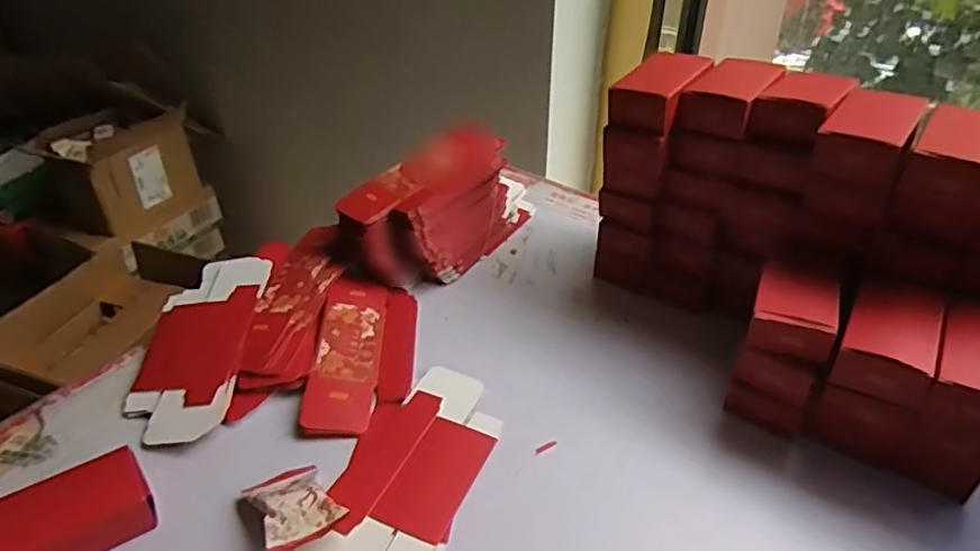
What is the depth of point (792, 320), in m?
0.43
